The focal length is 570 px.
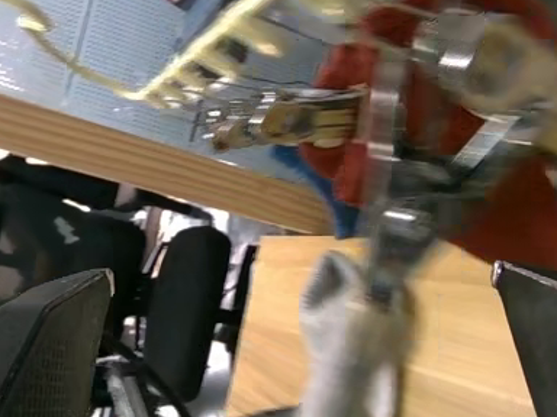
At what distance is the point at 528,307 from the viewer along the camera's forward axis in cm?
9.6

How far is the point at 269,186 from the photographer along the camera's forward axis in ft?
1.839

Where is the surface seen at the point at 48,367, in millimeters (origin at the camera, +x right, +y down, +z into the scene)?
(-31, 22, 75)

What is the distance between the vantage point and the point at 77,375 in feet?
0.287

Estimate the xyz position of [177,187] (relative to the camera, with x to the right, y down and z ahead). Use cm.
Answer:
(-9.2, -1.8, 51.4)

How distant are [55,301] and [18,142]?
1.381 ft

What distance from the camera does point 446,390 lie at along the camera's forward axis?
461mm

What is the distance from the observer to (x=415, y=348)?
0.492 m

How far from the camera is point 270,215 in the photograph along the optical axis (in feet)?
1.850

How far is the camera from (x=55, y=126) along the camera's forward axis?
46.6cm

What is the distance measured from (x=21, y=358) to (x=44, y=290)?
21 mm

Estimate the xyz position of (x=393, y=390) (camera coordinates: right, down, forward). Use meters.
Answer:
(0.101, 0.161, 0.499)

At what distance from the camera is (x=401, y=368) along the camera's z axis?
501 mm

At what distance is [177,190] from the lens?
514mm
